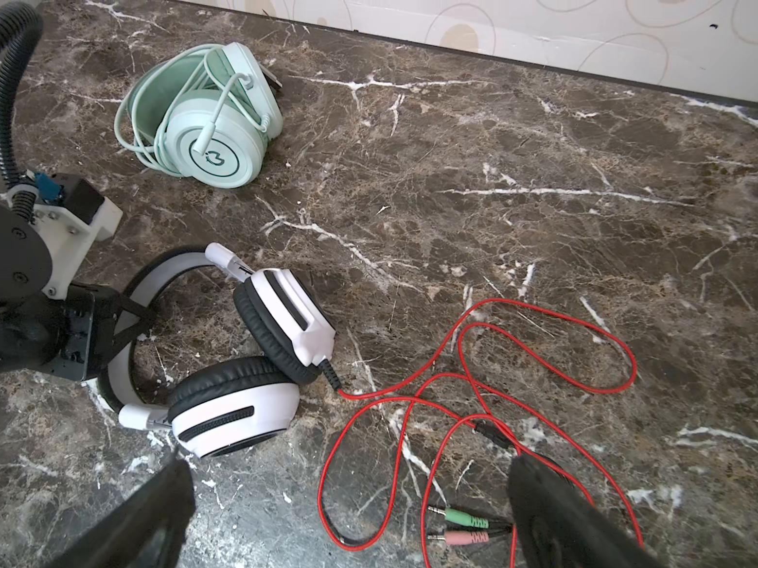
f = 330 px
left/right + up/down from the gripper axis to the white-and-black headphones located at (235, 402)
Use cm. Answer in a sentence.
It's 8.0 centimeters left and 8.3 centimeters down in the gripper's frame.
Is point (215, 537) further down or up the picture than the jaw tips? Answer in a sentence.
In the picture, point (215, 537) appears further down.
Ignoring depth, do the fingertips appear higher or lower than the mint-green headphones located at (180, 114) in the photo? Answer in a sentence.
In the photo, the fingertips appear lower than the mint-green headphones located at (180, 114).
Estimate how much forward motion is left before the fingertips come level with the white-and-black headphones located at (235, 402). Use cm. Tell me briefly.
11.0 centimeters ahead.
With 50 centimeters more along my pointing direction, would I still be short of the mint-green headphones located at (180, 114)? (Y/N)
N
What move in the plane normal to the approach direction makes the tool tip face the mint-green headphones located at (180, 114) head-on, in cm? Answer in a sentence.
Move 16.8 centimeters left and 8.5 centimeters up.
